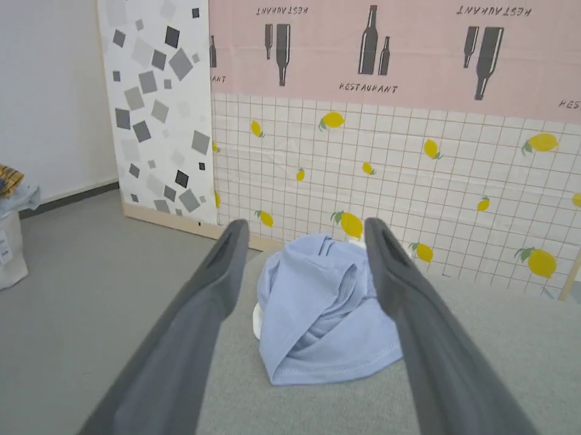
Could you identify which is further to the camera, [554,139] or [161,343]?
[554,139]

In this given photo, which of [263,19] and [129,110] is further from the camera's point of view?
[129,110]

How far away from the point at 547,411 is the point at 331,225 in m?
0.836

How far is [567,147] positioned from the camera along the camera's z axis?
2.440ft

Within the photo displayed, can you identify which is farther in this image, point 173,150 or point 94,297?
point 173,150

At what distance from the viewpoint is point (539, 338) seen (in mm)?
364

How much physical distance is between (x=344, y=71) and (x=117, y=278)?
3.464 ft

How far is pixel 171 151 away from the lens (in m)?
1.244

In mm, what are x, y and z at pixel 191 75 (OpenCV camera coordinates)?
(-369, -531, 1075)

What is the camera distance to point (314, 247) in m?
0.408

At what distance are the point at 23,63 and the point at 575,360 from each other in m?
2.015

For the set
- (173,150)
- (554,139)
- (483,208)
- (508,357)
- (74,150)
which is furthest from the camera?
(74,150)

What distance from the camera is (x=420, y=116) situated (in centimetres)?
84.8

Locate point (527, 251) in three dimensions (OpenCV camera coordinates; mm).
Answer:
(718, 104, 869)

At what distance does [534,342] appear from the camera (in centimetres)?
35.6

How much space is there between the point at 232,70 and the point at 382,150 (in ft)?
1.921

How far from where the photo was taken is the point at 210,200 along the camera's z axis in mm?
1264

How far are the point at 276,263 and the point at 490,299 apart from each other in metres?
0.333

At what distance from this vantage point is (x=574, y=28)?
2.141 feet

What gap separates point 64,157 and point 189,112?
92.7cm

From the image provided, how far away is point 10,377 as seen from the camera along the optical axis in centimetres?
71.0

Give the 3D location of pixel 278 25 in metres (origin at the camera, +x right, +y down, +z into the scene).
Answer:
(-0.038, -0.607, 0.895)

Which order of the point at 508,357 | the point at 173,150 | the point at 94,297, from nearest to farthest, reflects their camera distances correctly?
the point at 508,357 → the point at 94,297 → the point at 173,150
